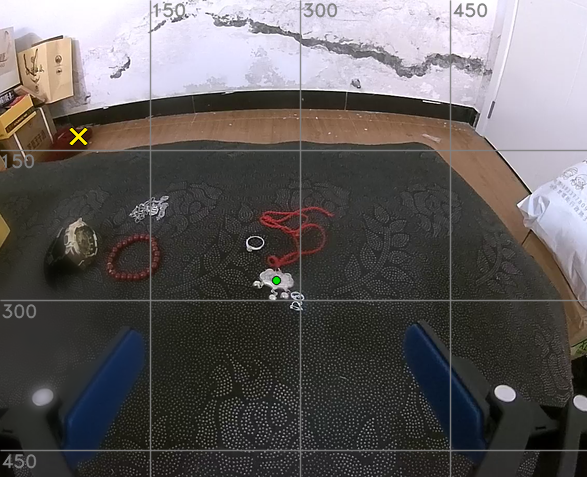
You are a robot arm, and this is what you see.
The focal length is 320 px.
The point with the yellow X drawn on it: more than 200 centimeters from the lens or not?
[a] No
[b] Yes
a
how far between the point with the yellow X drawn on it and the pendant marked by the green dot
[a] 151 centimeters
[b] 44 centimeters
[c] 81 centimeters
a
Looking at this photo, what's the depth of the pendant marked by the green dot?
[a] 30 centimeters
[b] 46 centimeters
a
